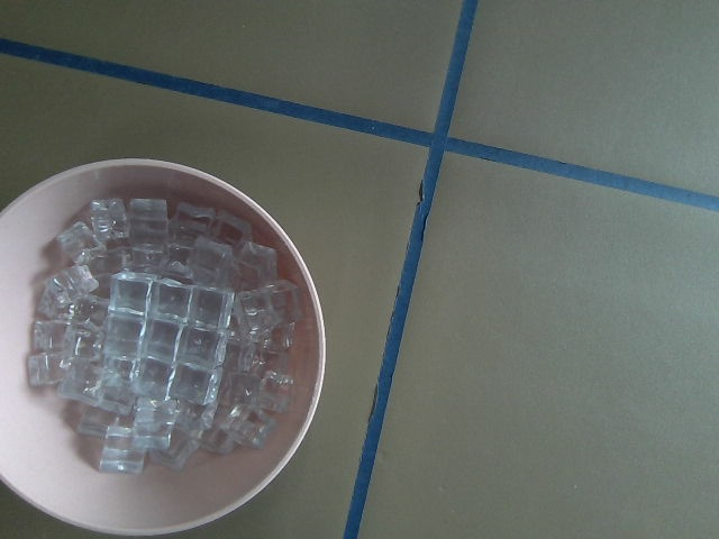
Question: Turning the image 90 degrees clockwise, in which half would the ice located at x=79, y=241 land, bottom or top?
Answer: Top

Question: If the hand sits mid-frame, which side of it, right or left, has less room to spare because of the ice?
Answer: Left

